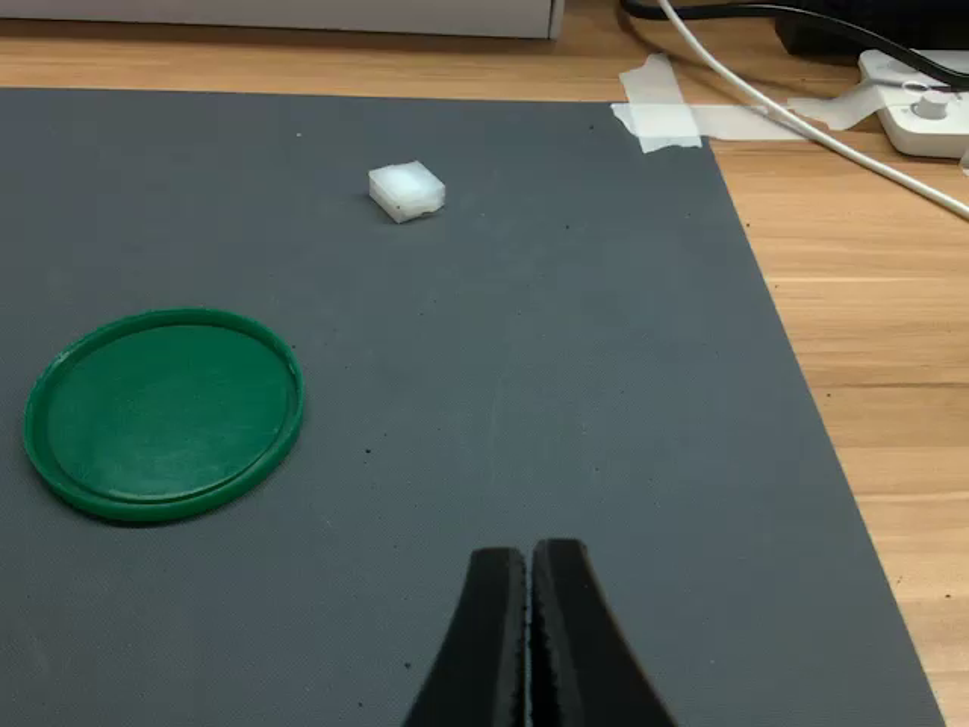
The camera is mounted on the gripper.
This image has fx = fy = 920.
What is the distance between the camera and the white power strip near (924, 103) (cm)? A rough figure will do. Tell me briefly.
Looks like 43 cm.
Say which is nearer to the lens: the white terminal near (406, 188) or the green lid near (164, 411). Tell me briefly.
The green lid.
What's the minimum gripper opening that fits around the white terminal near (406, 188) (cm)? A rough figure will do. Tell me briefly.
roughly 3 cm
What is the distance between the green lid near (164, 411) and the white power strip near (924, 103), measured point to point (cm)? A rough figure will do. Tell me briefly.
Best guess: 36 cm.
